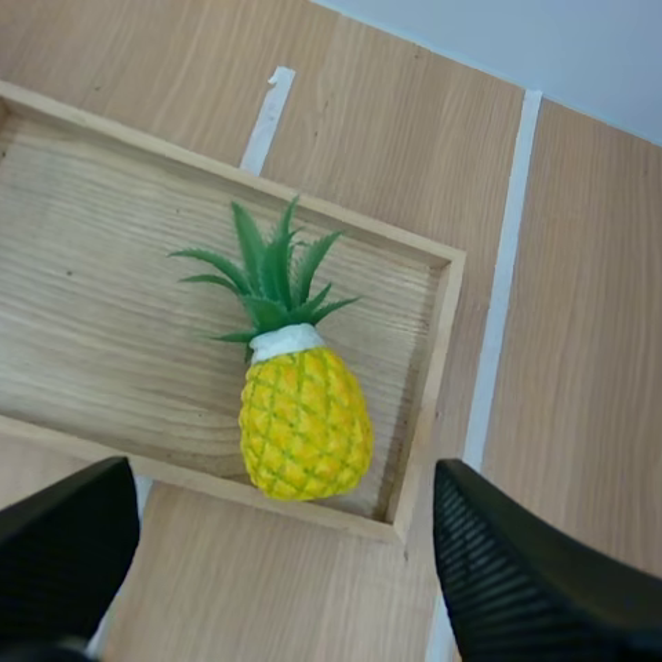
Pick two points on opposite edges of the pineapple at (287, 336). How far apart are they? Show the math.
Actual size ≈ 12.7 cm
Opposite edges: (242, 207), (342, 492)
Apparent size = sqrt((342 - 242)^2 + (492 - 207)^2) = 302 px
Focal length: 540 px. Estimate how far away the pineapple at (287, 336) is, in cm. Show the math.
Depth = focal length * actual size / apparent size = 540 * 12.7 / 302 = 22.7 cm
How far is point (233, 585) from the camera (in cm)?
25.1
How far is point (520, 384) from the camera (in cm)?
31.2
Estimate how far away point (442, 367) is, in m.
0.276
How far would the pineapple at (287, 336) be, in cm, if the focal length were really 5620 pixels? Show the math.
Depth = focal length * actual size / apparent size = 5620 * 12.7 / 302 = 236.3 cm
